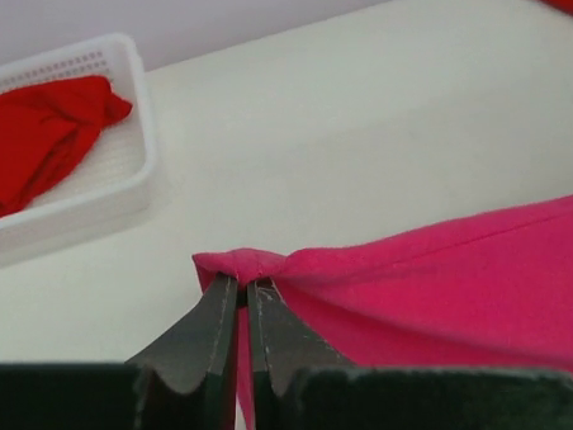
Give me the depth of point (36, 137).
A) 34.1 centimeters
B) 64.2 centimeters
B) 64.2 centimeters
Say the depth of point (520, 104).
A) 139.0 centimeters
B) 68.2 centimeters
B) 68.2 centimeters
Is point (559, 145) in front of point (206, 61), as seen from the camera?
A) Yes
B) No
A) Yes
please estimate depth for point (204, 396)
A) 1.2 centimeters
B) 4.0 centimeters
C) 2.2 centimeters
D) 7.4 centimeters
B) 4.0 centimeters
